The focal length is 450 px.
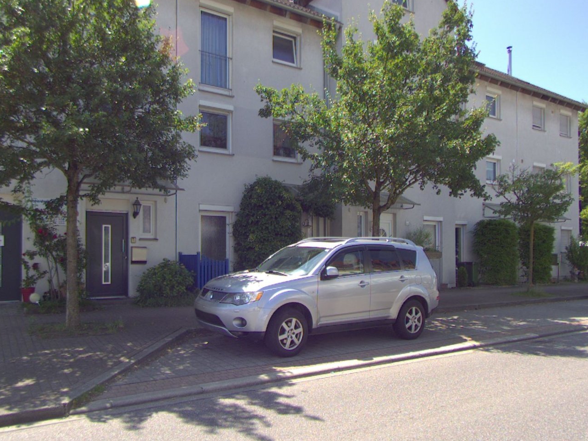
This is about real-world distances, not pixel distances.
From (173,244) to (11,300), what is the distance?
4020 millimetres

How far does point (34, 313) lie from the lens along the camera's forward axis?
26.4ft

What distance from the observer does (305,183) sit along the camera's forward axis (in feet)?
38.3

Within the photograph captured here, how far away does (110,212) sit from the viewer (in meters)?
10.8

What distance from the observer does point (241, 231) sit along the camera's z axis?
40.2 ft

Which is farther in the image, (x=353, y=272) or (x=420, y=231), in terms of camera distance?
(x=420, y=231)

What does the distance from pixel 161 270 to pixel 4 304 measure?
11.0ft

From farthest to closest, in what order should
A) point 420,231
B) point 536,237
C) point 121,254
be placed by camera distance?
point 536,237
point 420,231
point 121,254

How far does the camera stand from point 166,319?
795 cm

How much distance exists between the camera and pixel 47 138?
222 inches

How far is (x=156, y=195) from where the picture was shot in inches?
448

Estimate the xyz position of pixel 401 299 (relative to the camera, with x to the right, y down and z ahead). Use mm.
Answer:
(1818, 1316, 7965)

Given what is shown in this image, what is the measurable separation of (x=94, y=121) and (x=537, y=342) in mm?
7849

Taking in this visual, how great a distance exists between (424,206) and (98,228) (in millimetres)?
11278

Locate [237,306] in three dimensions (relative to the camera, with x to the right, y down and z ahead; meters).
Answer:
(-0.78, 1.14, 6.12)

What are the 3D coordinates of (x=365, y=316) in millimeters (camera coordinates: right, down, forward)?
(1142, 1502, 7428)

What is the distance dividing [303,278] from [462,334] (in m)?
3.41

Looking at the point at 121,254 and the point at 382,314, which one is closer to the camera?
the point at 382,314

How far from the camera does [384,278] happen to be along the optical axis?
769 centimetres

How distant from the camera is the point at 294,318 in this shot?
6560mm

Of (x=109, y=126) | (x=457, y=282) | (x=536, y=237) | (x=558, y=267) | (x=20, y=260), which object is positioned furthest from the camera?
(x=558, y=267)

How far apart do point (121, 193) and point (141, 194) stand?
0.53 m
